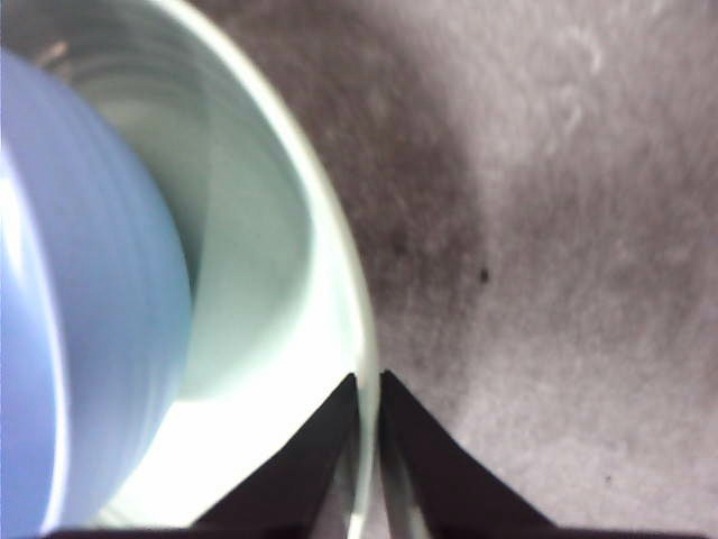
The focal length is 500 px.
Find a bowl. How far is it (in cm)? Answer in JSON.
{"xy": [77, 292], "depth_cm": 12.3}
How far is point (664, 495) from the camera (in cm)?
12.6
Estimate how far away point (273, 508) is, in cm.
7.0
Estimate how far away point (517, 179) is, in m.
0.13
